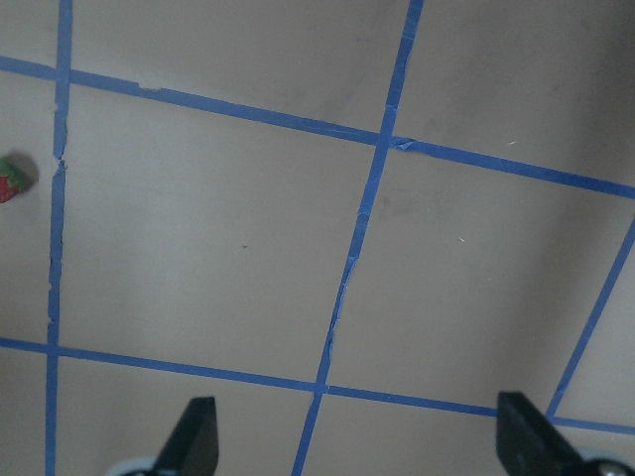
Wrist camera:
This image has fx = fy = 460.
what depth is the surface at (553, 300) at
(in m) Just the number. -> 0.418
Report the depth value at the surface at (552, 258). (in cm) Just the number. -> 40.4
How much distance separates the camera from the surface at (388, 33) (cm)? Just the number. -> 33.6
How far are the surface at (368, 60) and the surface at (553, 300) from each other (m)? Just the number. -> 0.269
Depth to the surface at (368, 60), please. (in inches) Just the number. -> 13.4
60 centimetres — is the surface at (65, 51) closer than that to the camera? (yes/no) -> Yes
